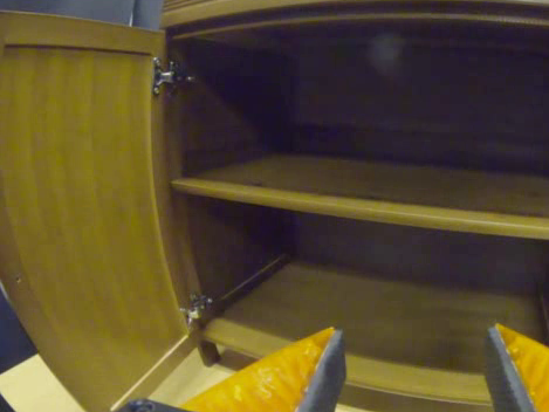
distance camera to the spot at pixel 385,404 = 51.5cm.
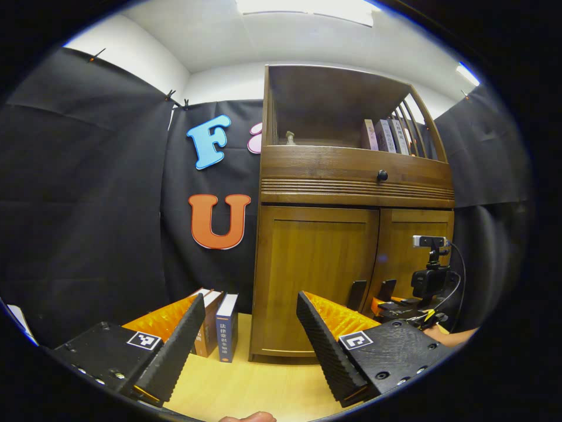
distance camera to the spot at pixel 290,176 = 38.1cm.
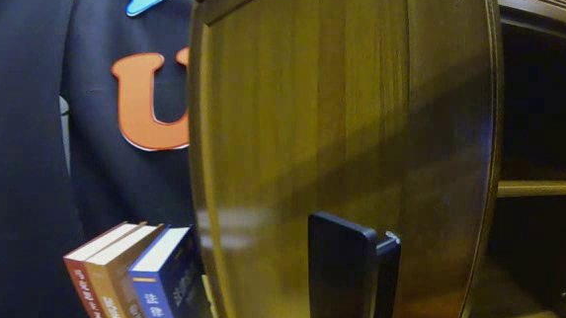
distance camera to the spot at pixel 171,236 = 22.5cm.
